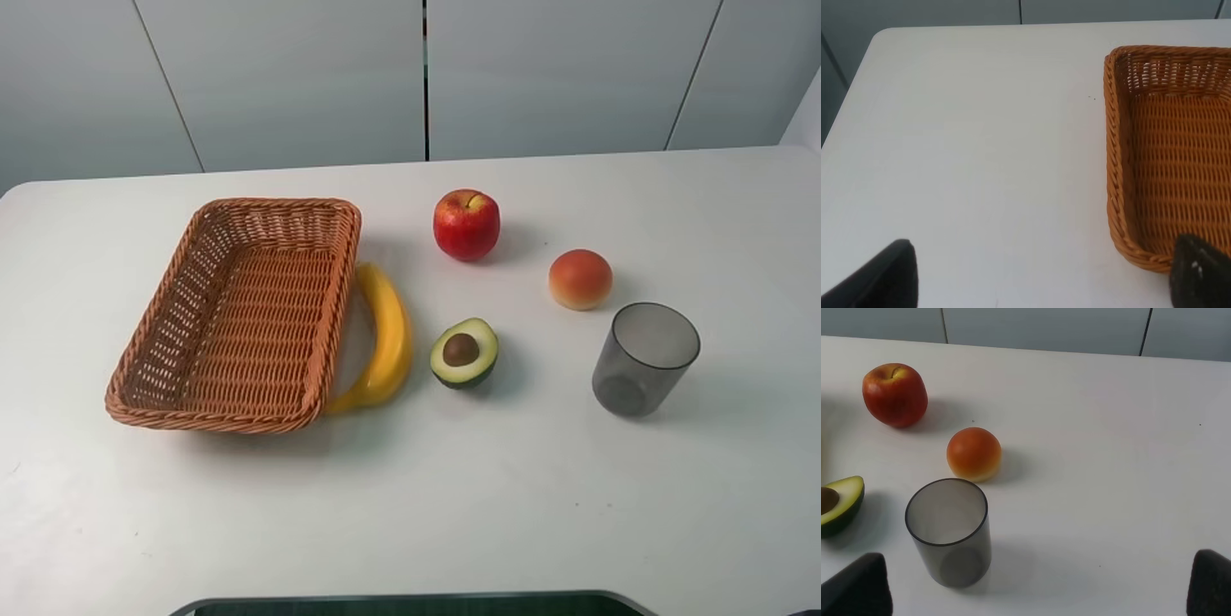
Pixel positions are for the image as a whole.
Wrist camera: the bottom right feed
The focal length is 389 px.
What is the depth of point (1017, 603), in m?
0.373
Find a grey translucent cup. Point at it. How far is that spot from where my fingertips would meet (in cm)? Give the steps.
Where the fingertips would meet: at (1035, 560), depth ≈ 12.0 cm
Grey translucent cup: at (949, 530), depth ≈ 39.6 cm
Ahead = object depth - fingertip depth = 39.6 - 12.0 = 27.6 cm
Right of the fingertips ≈ -8.1 cm
Down from the fingertips ≈ 3.8 cm
Distance = sqrt(ahead^2 + right^2 + down^2) = sqrt(27.6^2 + (-8.1)^2 + 3.8^2) = 29.0 cm
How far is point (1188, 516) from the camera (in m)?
0.441
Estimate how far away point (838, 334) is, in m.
0.812
